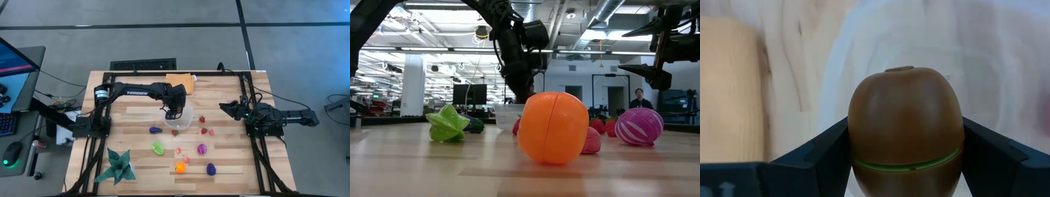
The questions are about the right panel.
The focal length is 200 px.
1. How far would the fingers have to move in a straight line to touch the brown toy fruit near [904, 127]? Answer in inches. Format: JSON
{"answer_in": 1.6}
